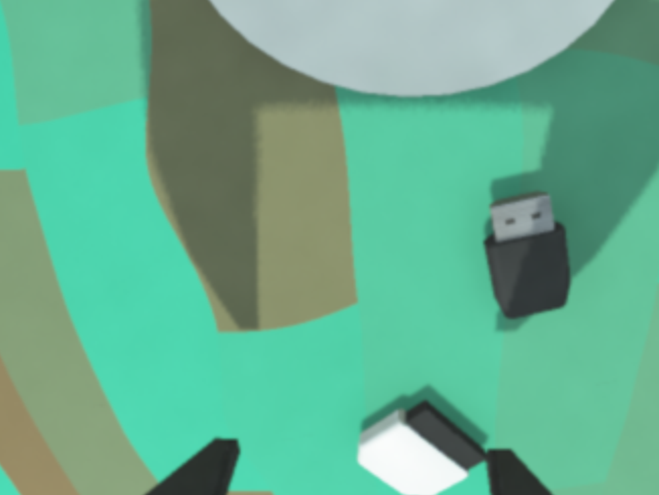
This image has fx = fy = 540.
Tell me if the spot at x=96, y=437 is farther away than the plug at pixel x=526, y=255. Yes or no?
yes
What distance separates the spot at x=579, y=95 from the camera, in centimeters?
around 11 centimeters
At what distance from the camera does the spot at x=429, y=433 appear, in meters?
around 0.15 meters
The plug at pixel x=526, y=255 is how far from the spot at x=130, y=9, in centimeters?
around 11 centimeters
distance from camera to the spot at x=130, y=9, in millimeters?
around 112 millimeters
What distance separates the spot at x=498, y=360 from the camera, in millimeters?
around 141 millimeters
